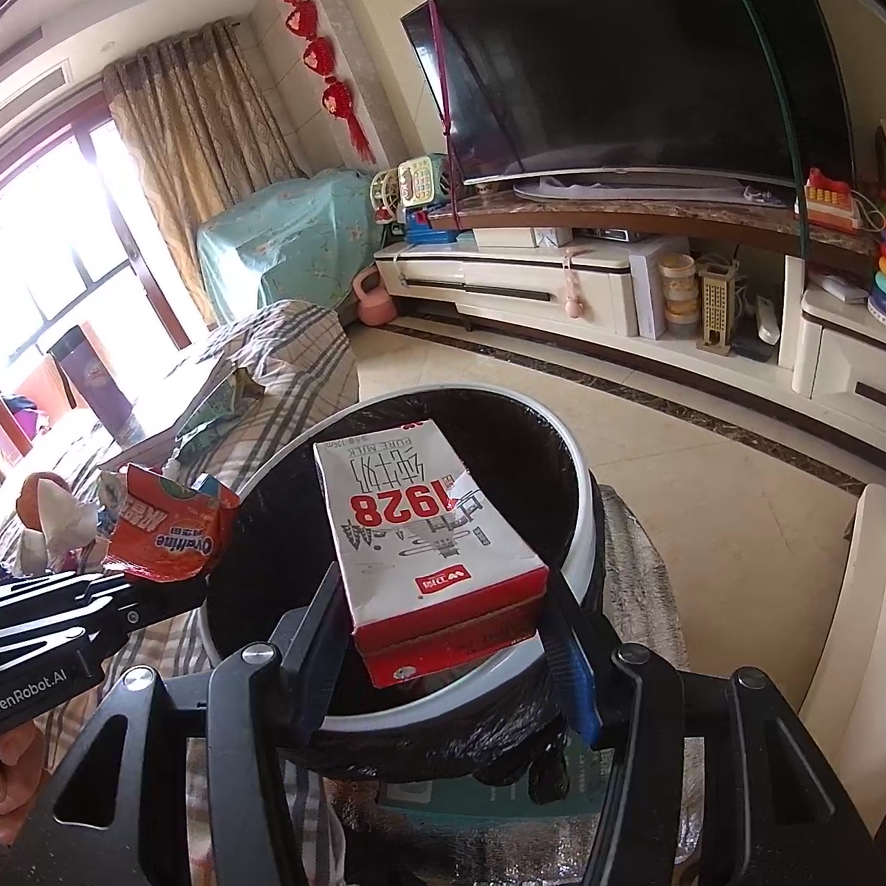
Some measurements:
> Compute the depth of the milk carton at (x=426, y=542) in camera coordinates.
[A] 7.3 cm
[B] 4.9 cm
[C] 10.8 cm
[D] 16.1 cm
C
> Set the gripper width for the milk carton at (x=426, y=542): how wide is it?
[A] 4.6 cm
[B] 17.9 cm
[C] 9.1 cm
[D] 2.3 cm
A
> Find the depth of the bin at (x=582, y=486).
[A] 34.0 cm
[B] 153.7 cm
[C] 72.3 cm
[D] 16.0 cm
D
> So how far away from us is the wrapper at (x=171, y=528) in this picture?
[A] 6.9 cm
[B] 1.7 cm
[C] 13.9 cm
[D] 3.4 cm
C
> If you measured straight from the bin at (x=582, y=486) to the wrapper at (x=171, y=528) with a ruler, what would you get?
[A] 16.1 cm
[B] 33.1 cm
A
